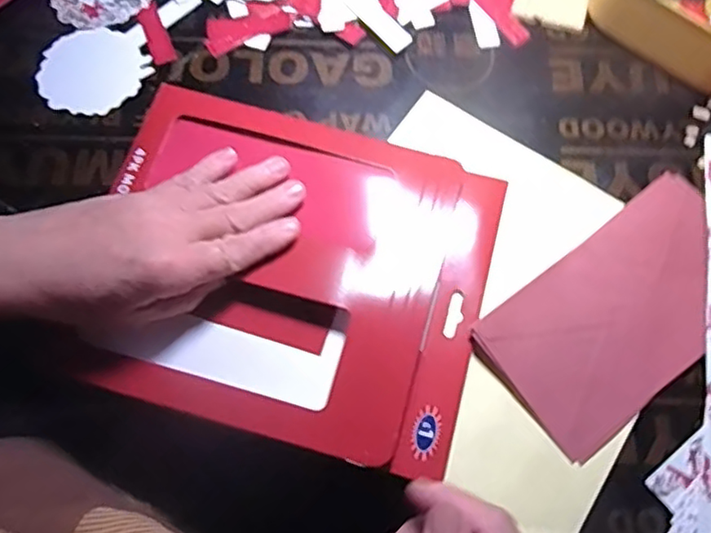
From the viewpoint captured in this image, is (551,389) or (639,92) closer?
(551,389)

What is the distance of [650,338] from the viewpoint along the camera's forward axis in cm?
35.6

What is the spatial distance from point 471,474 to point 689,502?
113 millimetres

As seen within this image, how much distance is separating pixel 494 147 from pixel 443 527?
0.805 feet

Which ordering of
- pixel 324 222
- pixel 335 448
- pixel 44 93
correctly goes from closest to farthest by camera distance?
pixel 335 448
pixel 324 222
pixel 44 93

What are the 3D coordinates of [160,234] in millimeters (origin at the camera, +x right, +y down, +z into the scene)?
(-102, -17, 322)

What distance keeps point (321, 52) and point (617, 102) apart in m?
0.206

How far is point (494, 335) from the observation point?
353mm

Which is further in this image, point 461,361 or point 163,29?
point 163,29

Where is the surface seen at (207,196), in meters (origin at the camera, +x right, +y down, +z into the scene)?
(-0.085, -0.040, 0.356)

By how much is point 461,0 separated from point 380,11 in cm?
6.2

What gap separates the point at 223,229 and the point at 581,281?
0.213 m

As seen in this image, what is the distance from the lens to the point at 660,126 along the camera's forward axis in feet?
1.358

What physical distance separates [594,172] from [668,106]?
0.077m

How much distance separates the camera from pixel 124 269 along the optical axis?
30.6 centimetres

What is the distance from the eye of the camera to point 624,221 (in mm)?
387

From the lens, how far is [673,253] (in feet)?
1.231

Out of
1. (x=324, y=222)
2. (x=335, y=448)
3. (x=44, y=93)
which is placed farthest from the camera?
(x=44, y=93)

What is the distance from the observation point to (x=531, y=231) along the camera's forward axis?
0.383 m

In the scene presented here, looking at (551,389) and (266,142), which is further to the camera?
(266,142)

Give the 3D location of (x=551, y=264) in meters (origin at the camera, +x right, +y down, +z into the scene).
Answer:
(0.119, -0.001, 0.375)

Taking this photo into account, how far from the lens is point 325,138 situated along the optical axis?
402mm

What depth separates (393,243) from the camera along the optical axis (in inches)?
14.65
